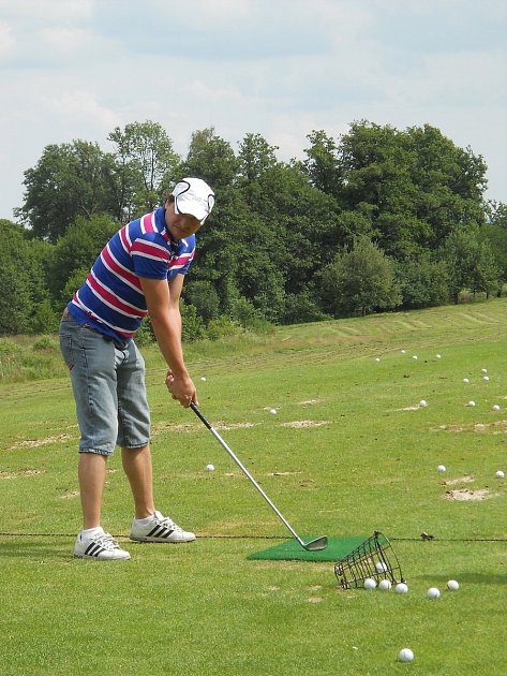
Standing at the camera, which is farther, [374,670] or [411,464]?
[411,464]

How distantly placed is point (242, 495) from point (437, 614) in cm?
429

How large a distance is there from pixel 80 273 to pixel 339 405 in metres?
57.8

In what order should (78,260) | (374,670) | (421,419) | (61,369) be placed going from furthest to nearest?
(78,260), (61,369), (421,419), (374,670)

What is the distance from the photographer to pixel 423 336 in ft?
127

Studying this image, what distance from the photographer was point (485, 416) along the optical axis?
13.3 m

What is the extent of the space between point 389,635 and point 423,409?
9938 millimetres

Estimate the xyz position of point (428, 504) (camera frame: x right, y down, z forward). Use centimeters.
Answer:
(144, 137, 820)

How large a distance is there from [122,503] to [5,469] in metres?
3.68

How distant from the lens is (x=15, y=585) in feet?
19.2

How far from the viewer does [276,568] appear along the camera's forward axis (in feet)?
20.2

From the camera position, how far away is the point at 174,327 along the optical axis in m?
6.61

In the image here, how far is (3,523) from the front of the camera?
8.29m

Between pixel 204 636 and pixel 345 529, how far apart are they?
275 cm

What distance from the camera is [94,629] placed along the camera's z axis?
194 inches

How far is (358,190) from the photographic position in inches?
3066

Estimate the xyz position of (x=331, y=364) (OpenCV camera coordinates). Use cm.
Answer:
(201, 67, 2564)

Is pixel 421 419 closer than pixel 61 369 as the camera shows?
Yes

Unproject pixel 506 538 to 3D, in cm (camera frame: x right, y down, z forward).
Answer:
(172, 136, 680)

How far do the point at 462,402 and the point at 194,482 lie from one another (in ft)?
19.7

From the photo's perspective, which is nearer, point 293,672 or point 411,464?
point 293,672

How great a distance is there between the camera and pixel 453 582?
5.38 meters

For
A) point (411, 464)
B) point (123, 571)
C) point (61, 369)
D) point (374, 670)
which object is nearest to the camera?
point (374, 670)
